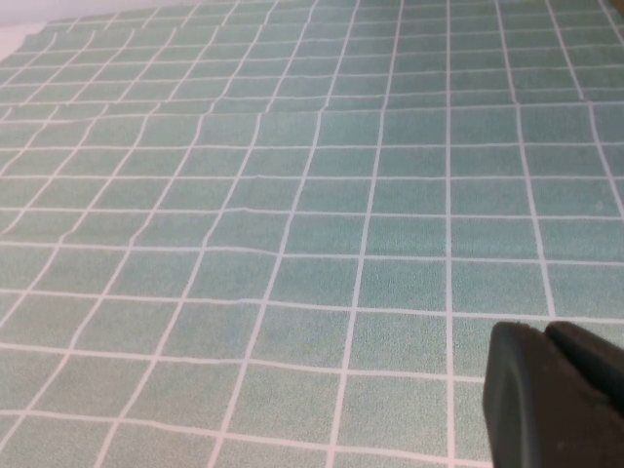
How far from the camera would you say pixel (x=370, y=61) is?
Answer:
Depth: 20.4 in.
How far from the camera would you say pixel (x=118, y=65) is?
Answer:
Depth: 23.7 in.
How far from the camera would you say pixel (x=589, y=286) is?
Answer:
Depth: 11.4 in.
